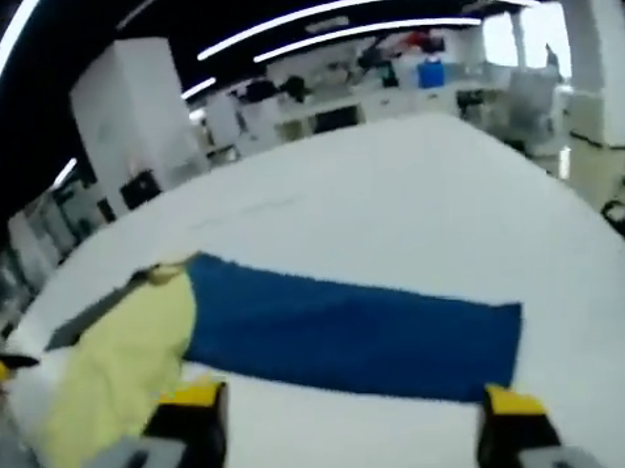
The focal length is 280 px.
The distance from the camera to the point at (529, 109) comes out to 156.7 centimeters.
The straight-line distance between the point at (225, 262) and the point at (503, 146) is 58.6 centimeters.
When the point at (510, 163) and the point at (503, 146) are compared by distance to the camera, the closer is the point at (510, 163).
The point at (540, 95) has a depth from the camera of 144.6 centimeters.
